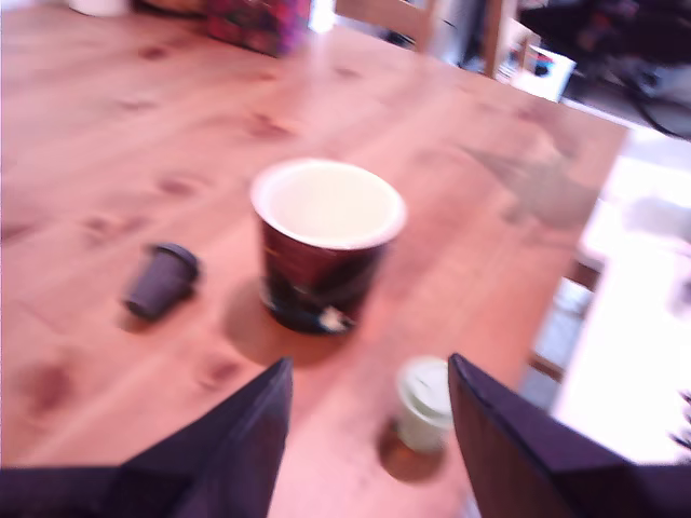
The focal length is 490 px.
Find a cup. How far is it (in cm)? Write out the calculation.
Pixel: (332, 216)
Opposite edges: (328, 161), (328, 332)
Size in pixels = 332 - 161 = 171 px
Real size ≈ 10.5 cm
Distance = focal length · real size / size in pixels = 490 · 10.5 / 171 = 30.1 cm
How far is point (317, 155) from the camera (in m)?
0.461
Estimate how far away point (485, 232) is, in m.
0.406
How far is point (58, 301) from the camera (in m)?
0.290
